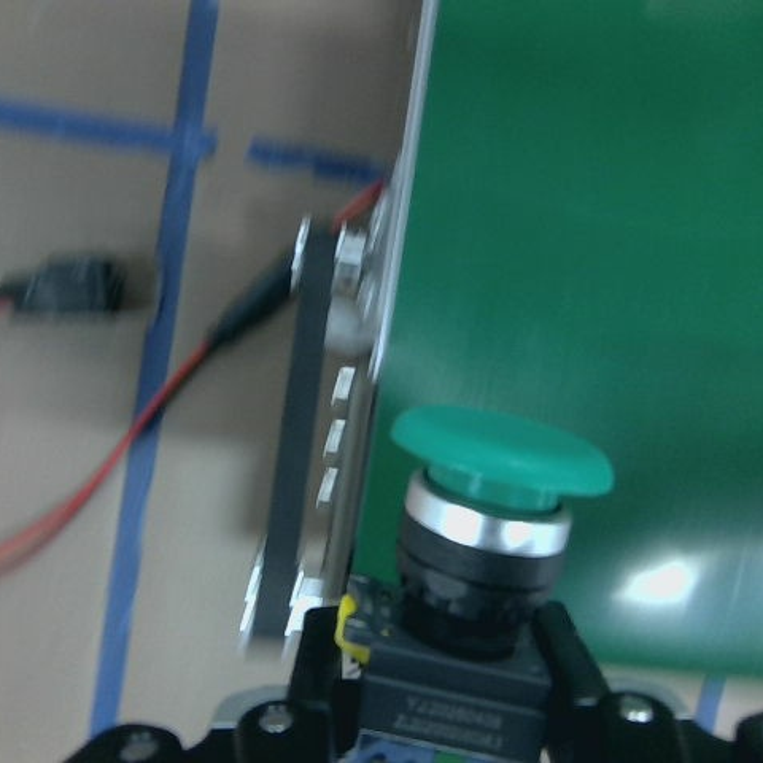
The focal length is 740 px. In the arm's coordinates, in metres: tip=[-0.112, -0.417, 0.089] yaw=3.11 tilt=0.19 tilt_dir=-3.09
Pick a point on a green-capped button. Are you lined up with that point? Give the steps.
Green-capped button: pixel (506, 461)
Where the gripper would land: (431, 648)
Gap right in the image ≈ -0.001 m
Gap up in the image ≈ 0.051 m
Image right, in the arm's axes = (cos(yaw), sin(yaw)) = (cos(3.11), sin(3.11)) = (-1.000, 0.032)
Image up, in the arm's axes = (-sin(yaw), cos(yaw)) = (-0.032, -1.000)
Move = gap right · image right + gap up · image up = -0.001 · (-1.000, 0.032) + 0.051 · (-0.032, -1.000) = (-0.001, -0.051) m
New position = tip + move = (-0.112, -0.417) + (-0.001, -0.051) = (-0.113, -0.468) m
Length of the move = √((-0.001)² + (-0.051)²) = 0.051 m
Lined up (within 0.02 m)? 0.051 ≥ 0.02, so no
